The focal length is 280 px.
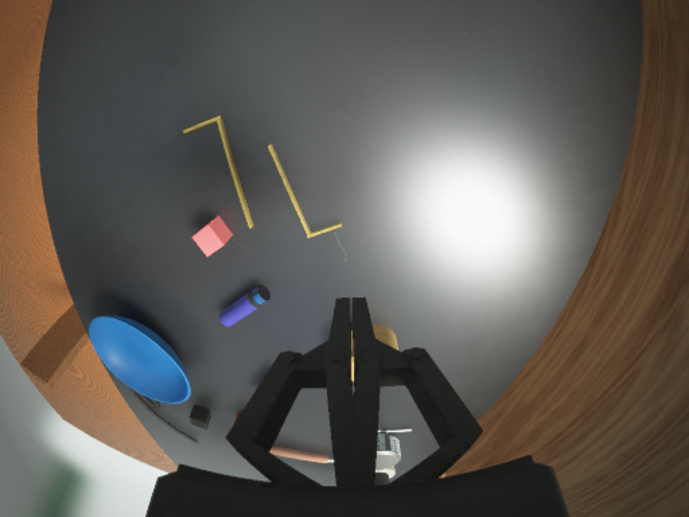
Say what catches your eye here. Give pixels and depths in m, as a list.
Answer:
- cube (213, 236): 0.173 m
- marker (300, 455): 0.353 m
- bowl (140, 358): 0.261 m
- block (199, 416): 0.295 m
- hex key (294, 199): 0.178 m
- battery (245, 306): 0.205 m

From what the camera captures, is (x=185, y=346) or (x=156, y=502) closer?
(x=156, y=502)

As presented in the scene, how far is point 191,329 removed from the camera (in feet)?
0.780

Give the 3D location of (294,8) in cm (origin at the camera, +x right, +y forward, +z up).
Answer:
(-3.1, 12.0, 15.2)

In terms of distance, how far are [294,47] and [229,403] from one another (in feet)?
1.214

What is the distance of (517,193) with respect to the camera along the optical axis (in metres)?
0.176

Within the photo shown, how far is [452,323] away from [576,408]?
1.304 feet

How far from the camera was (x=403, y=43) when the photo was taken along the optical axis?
13.2cm

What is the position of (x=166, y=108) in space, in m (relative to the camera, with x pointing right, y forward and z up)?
(-0.123, 0.145, 0.103)

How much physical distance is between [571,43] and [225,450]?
692mm

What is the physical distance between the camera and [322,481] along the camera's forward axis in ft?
1.484

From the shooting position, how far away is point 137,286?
0.215 metres

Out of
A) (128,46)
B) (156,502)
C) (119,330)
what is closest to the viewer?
(156,502)

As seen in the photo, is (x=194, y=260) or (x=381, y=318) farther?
(x=381, y=318)

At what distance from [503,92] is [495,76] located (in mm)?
12

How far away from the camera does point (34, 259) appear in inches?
40.62

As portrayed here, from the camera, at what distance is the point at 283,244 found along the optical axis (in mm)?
196

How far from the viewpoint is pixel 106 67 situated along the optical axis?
0.399 ft
